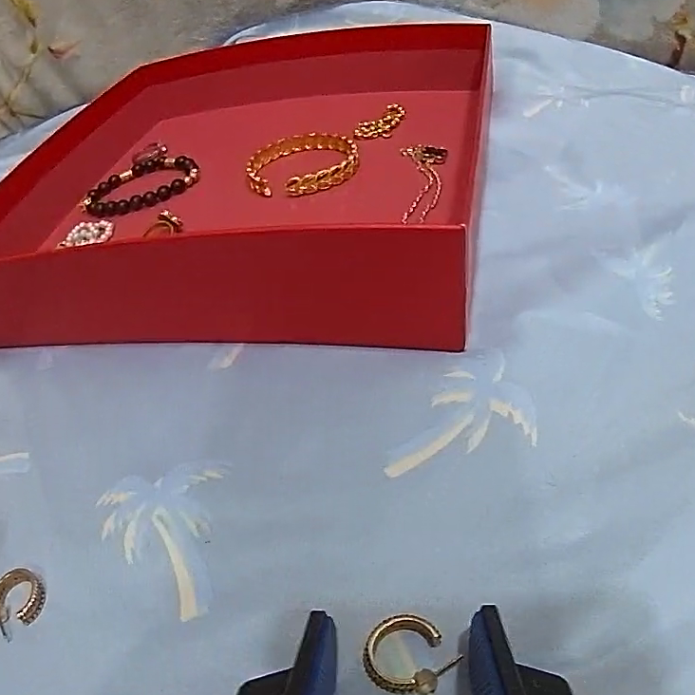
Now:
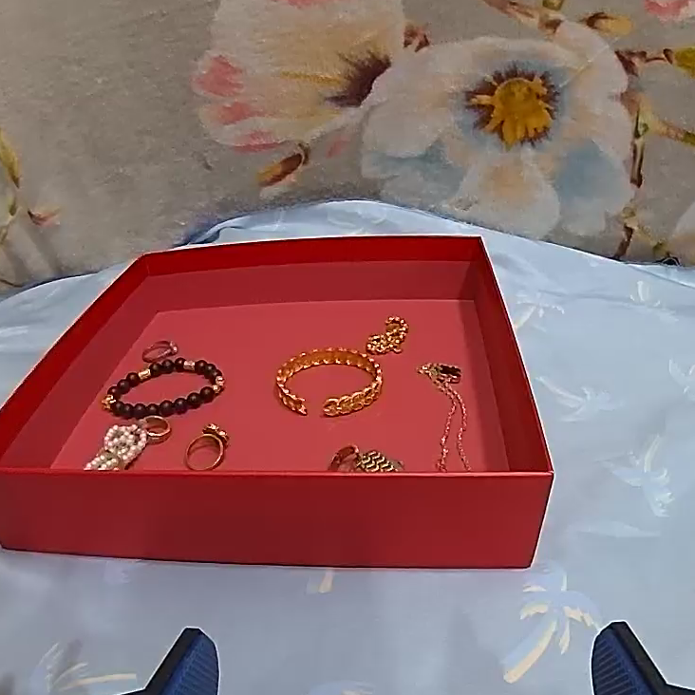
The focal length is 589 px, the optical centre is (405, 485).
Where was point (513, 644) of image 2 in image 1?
[410, 433]
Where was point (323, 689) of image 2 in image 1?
[186, 467]
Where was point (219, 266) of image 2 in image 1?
[219, 68]
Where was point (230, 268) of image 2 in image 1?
[230, 68]
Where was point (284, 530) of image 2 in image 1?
[184, 300]
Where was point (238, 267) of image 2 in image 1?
[238, 67]
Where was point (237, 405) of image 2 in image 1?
[206, 195]
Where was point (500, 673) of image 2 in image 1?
[382, 466]
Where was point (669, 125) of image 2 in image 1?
out of view
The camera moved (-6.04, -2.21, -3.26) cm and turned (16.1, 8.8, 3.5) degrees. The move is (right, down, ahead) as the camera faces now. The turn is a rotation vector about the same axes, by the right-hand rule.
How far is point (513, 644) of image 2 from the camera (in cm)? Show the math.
Same point in image 1: (410, 433)
Lens distortion: small
Corrected for the turn = (410, 433) rotated by (-16.1, -8.8, -3.5) degrees = (320, 603)
Shift in x = 320 - 513 = -193 px
Pixels from centre = 320 - 405 = -85 px
Depth = (focal length * move right - pixels from centre * move ahead) / shift = (589 * (-6.04) - (-85) * (-3.26)) / (-193) = (-3557.56 - 277.1) / (-193) = -3834.66 / (-193) = 19.9 cm
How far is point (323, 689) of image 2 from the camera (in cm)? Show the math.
Same point in image 1: (186, 467)
Lens distortion: too large to triangulate
Depth by eye: about 17.9 cm
